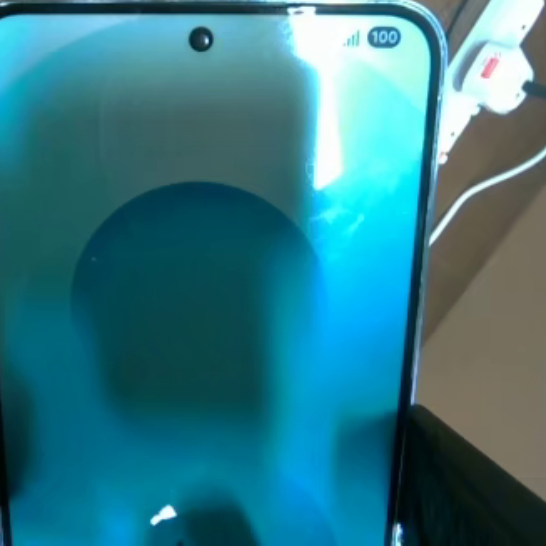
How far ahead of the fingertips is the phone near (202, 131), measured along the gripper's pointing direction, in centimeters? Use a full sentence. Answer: In the pointing direction, the distance still to close between the jaws and the phone is 0.7 cm.
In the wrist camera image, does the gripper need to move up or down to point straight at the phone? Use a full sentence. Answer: In the gripper's camera frame, the direction toward the phone is up.
